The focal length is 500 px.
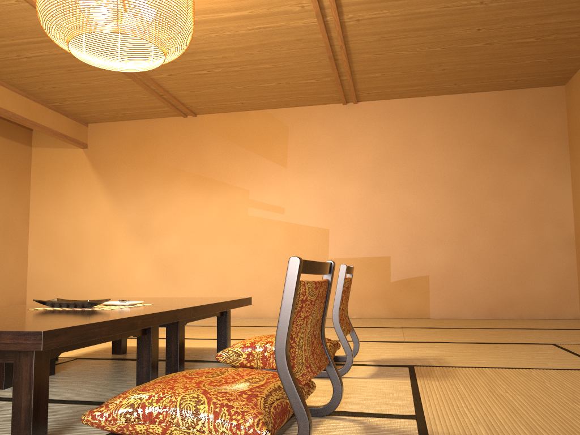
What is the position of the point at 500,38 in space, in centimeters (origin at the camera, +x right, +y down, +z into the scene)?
(182, -163, 433)

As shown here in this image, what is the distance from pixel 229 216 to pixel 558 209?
366cm

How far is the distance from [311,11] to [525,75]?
8.48 ft

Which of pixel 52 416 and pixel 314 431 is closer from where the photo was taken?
pixel 314 431

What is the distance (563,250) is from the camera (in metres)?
5.29

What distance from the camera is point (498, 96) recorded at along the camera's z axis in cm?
556

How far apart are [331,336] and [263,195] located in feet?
7.94

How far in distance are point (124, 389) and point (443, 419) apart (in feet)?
4.46

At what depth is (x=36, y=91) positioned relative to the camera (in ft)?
17.8

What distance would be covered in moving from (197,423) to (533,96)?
17.8 ft

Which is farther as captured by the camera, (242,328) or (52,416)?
(242,328)

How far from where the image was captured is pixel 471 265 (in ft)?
17.9

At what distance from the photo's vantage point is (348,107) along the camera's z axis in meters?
5.89

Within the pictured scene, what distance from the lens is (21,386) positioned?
1435mm

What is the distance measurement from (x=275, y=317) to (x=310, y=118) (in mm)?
2389

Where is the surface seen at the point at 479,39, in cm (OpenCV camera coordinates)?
(164, -162, 434)

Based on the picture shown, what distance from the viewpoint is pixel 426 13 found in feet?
12.8

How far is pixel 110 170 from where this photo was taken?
6.45m

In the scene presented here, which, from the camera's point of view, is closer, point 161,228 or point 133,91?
point 133,91

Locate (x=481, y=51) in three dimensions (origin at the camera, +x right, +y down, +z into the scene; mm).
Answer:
(1743, -1603, 4580)

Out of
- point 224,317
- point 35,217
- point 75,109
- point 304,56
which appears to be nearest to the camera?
point 224,317

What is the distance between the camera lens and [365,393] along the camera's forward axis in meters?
2.10

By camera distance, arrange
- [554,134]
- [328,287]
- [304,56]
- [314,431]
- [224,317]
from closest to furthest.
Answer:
[314,431] → [328,287] → [224,317] → [304,56] → [554,134]
